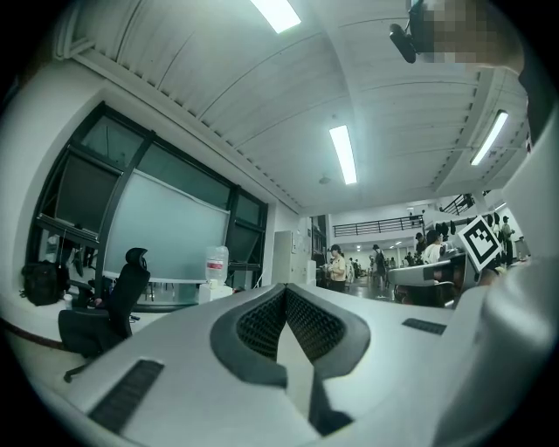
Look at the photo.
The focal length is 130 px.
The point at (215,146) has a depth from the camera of 5 ft.
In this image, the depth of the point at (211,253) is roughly 5 ft.
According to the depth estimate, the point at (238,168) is 7 ft from the camera.
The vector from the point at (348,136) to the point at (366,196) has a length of 8 ft.
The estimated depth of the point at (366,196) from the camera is 10 ft.
